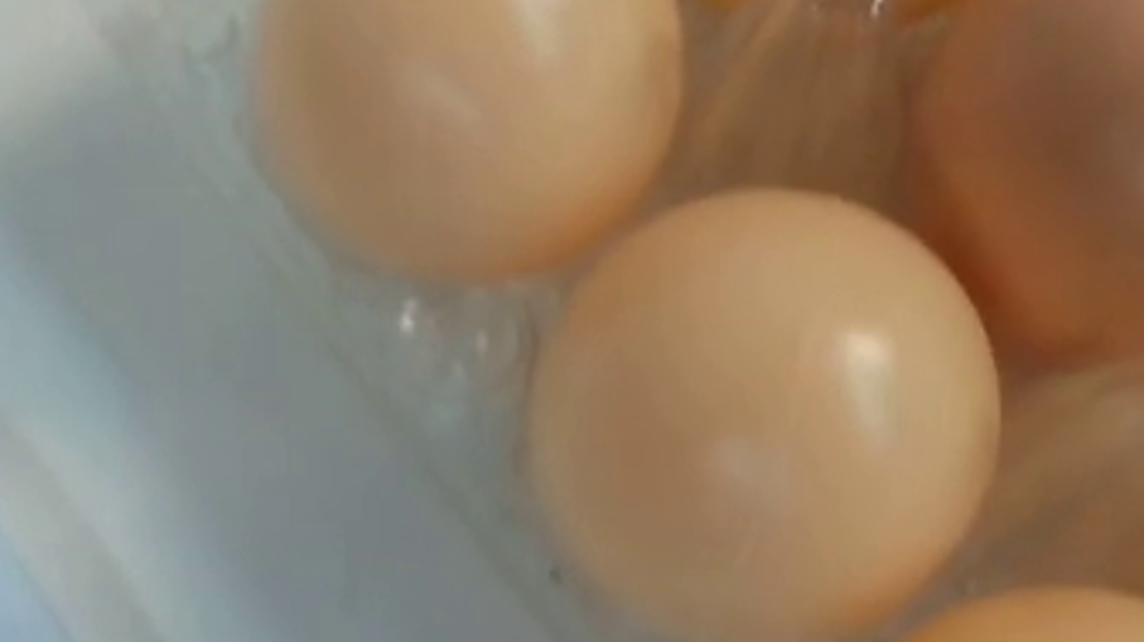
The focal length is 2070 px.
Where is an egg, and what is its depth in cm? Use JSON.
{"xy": [472, 22], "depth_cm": 20.0}
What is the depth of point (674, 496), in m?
0.192
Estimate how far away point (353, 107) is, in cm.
20.5
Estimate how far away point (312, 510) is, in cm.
25.0
